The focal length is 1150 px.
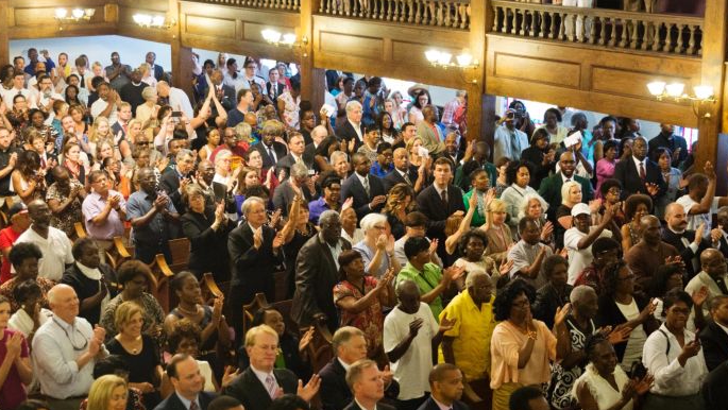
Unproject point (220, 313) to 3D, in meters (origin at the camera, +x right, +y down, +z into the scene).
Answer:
(-0.98, 0.75, 7.87)

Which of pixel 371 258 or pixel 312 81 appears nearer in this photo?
pixel 371 258

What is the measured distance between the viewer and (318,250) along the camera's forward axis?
8626mm

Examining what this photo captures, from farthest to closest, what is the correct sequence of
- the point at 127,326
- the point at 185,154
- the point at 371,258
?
the point at 185,154 → the point at 371,258 → the point at 127,326

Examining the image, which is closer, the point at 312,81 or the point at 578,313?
the point at 578,313

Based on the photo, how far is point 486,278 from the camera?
769 centimetres

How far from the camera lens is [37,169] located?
11.3 meters

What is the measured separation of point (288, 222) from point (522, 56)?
5292 millimetres

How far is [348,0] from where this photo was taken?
15885 mm

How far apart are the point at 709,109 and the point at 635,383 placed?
5613mm

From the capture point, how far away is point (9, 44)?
1998 cm

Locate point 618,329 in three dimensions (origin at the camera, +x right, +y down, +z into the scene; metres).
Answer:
(1.67, 0.82, 7.69)

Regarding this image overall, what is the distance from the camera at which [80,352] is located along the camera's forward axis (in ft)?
23.5

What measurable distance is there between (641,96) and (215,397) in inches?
297

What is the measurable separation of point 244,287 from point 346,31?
738cm

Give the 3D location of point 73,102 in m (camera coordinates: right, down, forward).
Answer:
(-4.03, -1.42, 15.85)

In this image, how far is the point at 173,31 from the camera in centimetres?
1907

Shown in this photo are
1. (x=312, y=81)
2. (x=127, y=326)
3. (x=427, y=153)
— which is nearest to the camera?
(x=127, y=326)

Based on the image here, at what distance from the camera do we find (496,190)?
11465 millimetres

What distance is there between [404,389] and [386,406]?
1.32 meters

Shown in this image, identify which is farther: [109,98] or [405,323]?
[109,98]

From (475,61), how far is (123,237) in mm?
5510

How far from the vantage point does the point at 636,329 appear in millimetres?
7892
